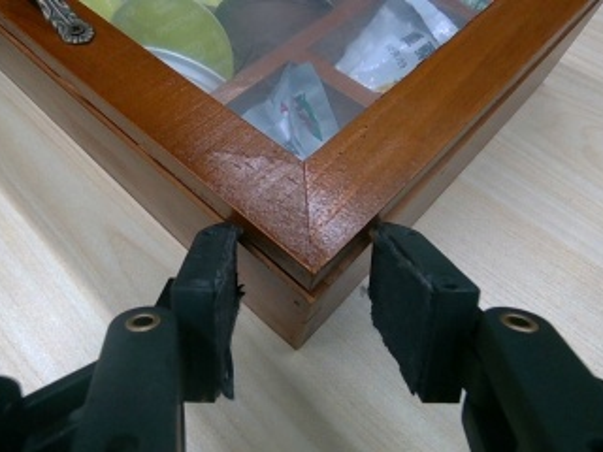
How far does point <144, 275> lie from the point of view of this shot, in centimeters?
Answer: About 15.1 cm.
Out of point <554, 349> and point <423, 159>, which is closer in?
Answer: Point <554, 349>.
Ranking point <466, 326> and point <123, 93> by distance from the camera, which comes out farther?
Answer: Point <123, 93>.
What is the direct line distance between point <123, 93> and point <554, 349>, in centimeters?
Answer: About 9.9 cm.
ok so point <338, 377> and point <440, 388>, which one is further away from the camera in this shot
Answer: Point <338, 377>.
